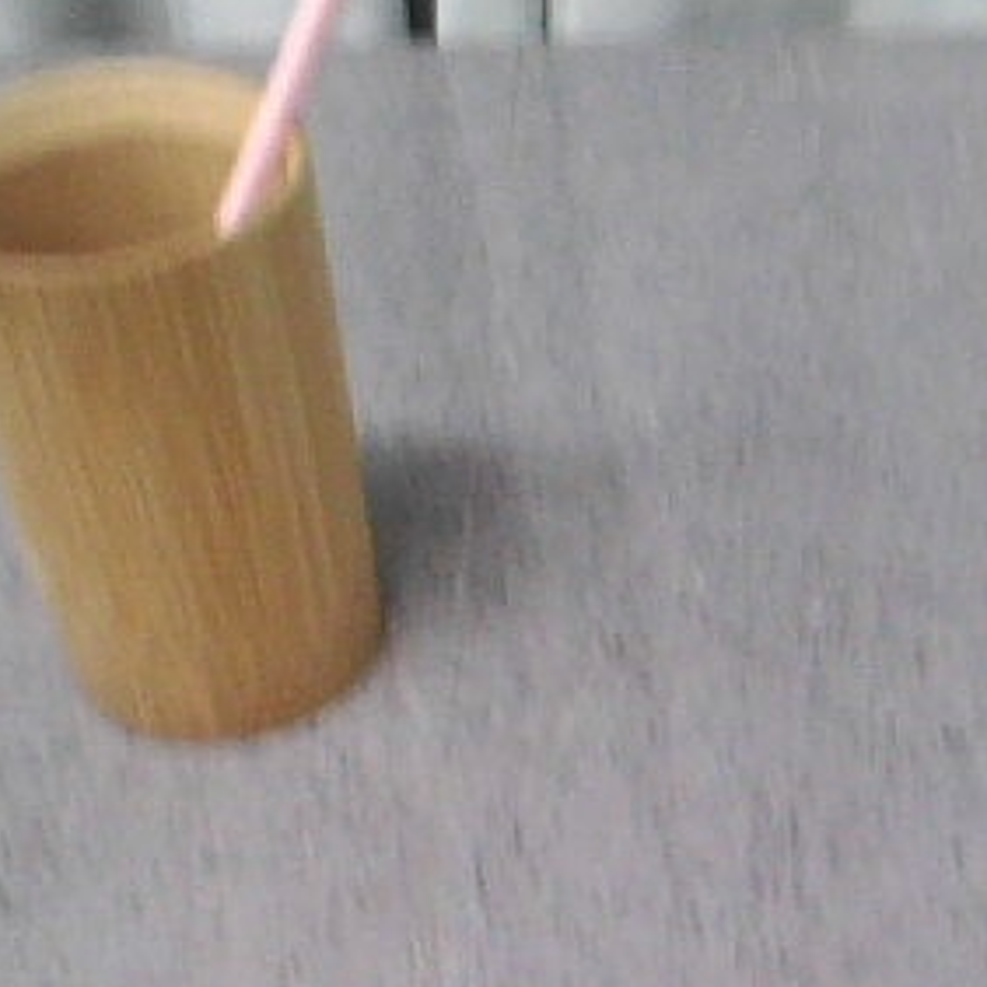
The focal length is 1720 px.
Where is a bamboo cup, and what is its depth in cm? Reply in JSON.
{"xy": [148, 362], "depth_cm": 33.4}
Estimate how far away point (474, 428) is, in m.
0.50
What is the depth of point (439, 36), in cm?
67.0
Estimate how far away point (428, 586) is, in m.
0.45
